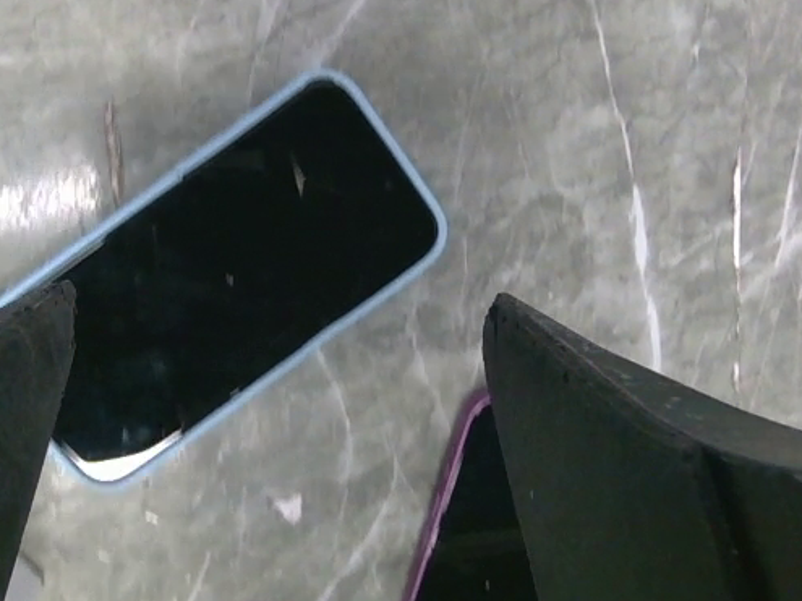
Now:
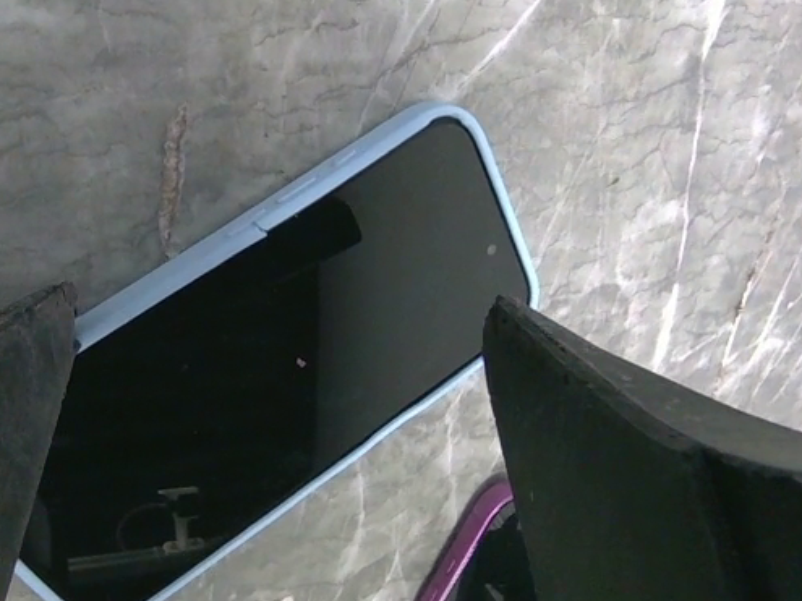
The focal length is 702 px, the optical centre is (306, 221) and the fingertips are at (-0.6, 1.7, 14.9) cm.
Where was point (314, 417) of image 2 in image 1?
[257, 323]
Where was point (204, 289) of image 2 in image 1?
[141, 223]
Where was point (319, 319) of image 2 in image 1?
[242, 242]
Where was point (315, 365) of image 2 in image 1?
[244, 279]
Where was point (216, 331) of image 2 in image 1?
[157, 255]
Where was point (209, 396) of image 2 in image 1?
[163, 307]
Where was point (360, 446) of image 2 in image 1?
[308, 348]
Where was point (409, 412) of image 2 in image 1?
[347, 317]
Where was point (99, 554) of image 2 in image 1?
[105, 450]
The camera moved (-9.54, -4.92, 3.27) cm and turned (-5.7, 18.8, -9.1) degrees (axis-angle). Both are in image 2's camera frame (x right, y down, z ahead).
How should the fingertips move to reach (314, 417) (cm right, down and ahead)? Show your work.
In image 1: (257, 323)
Lens distortion: small
With the camera's turn undone = (257, 323) rotated by (5.7, -18.8, 9.1) degrees = (2, 229)
Parallax in x = 2 - 314 = -312 px
Pixels from centre = 2 - 306 = -304 px
Depth = (focal length × move right - pixels from centre × move ahead) / parallax = (702 × (-9.54) - (-304) × 3.27) / (-312) = (-6697.08 - (-994.08)) / (-312) = -5703 / (-312) = 18.3 cm
Right of the camera = (x - centre x) × depth / focal length = (314 - 306) × 18.3 / 702 = 0.2 cm
Down from the camera = (y - centre y) × depth / focal length = (417 - 221) × 18.3 / 702 = 5.1 cm
Offset = (right, down, depth) - fingertips = (0.2, 5.1, 18.3) - (-0.6, 1.7, 14.9) = (0.8, 3.4, 3.4) cm
Between the fingers? no
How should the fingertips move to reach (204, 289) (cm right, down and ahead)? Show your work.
In image 1: (141, 223)
Lens distortion: small
With the camera's turn undone = (141, 223) rotated by (5.7, -18.8, 9.1) degrees = (-126, 97)
Parallax in x = -126 - 204 = -330 px
Pixels from centre = -126 - 306 = -432 px
Depth = (focal length × move right - pixels from centre × move ahead) / parallax = (702 × (-9.54) - (-432) × 3.27) / (-330) = (-6697.08 - (-1412.64)) / (-330) = -5284.44 / (-330) = 16.0 cm
Right of the camera = (x - centre x) × depth / focal length = (204 - 306) × 16.0 / 702 = -2.3 cm
Down from the camera = (y - centre y) × depth / focal length = (289 - 221) × 16.0 / 702 = 1.5 cm
Offset = (right, down, depth) - fingertips = (-2.3, 1.5, 16.0) - (-0.6, 1.7, 14.9) = (-1.7, -0.2, 1.1) cm
Between the fingers? maybe
